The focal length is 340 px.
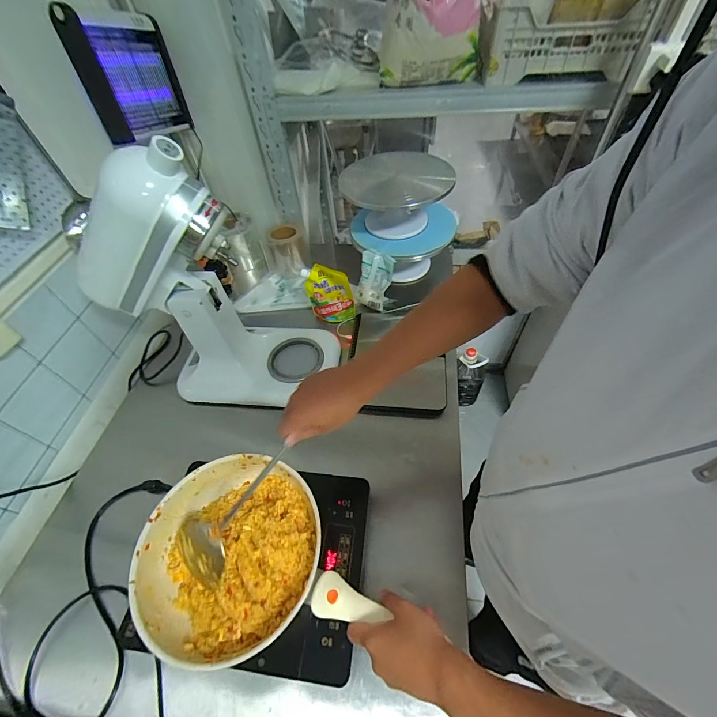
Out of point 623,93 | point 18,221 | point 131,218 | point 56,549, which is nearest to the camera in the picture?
point 131,218

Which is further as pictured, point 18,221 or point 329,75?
point 329,75

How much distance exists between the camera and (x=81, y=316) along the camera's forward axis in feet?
2.408

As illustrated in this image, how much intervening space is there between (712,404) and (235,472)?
23.62 inches

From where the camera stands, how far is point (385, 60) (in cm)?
85.8

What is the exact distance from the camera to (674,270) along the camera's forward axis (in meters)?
0.213

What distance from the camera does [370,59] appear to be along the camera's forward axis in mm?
947

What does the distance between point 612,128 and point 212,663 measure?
130.0 cm

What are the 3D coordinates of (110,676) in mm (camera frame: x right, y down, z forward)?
(-432, 554, 595)

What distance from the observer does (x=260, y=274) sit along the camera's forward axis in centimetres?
113.9

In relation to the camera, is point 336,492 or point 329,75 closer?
point 336,492

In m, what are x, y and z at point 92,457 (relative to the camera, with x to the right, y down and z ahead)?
(-0.634, 0.237, 0.814)

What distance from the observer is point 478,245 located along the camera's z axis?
1.336 metres

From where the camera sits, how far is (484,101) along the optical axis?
2.840 ft

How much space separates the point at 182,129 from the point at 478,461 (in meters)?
1.516

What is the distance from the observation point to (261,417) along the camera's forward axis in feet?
3.476

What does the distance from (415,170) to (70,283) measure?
833mm

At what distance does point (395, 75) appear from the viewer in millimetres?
885

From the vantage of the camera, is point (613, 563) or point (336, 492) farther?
point (336, 492)

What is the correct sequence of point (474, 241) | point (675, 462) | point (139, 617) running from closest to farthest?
point (675, 462)
point (139, 617)
point (474, 241)

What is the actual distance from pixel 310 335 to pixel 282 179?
0.711m

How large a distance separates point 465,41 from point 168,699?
1469mm

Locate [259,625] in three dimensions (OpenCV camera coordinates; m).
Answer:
(-0.135, 0.364, 0.466)
